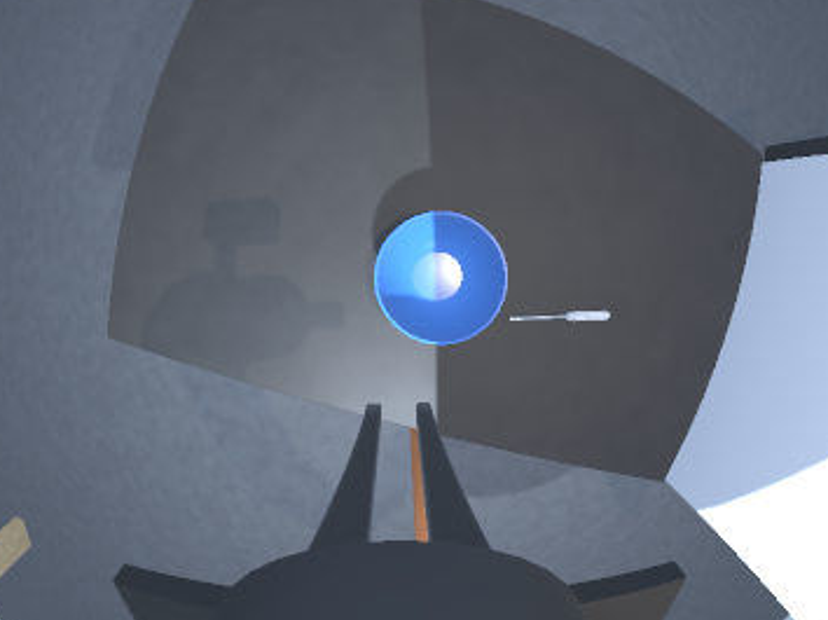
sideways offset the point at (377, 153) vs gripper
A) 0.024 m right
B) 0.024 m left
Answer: B
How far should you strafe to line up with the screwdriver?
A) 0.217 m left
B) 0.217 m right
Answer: B
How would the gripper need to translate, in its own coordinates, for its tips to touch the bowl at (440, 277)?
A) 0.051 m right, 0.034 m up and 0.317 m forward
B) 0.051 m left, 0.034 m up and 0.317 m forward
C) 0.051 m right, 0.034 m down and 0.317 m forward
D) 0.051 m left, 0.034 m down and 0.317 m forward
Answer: A
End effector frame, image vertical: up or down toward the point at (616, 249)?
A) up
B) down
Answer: A
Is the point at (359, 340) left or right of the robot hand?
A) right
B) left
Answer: B
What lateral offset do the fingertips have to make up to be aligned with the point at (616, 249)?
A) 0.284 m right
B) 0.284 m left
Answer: A
